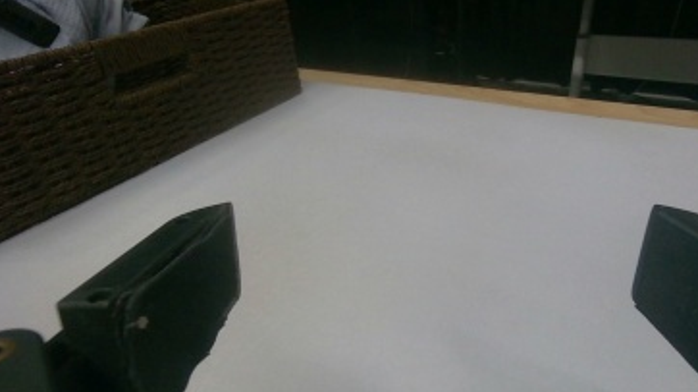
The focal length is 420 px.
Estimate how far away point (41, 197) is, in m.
0.33
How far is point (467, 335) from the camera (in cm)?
21.7
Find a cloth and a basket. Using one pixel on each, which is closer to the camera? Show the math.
Cloth: pixel (87, 6), depth: about 39.7 cm
Basket: pixel (103, 107), depth: about 35.6 cm
Comparison: 35.6 < 39.7
Closer to the camera: basket
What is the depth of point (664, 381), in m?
0.19
